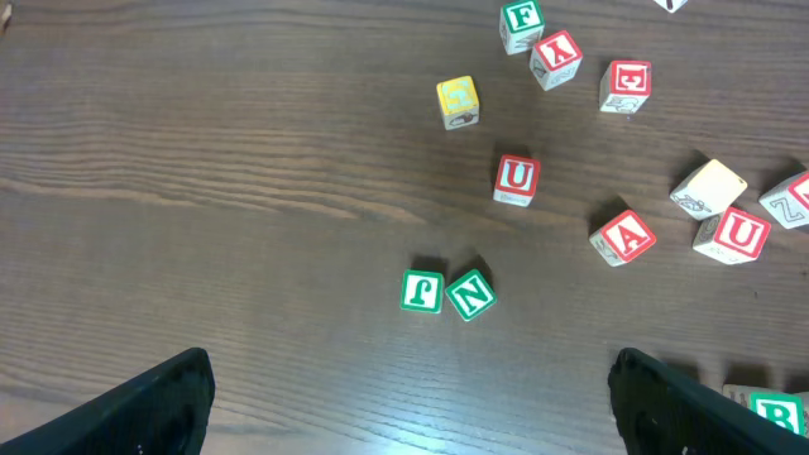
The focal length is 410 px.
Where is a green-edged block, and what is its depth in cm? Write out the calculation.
Position in the image: (470, 292)
Endpoints: (460, 279), (483, 311)
Span in the image = √((483 - 460)² + (311 - 279)²) = 39 px
Physical span ≈ 2.9 cm
Distance = focal length · physical span / span in the image = 410 · 2.9 / 39 = 30.5 cm
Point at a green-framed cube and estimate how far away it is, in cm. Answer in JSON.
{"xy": [779, 406], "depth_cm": 26.5}
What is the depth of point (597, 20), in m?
0.371
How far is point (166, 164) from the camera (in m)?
0.406
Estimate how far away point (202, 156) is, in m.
0.402
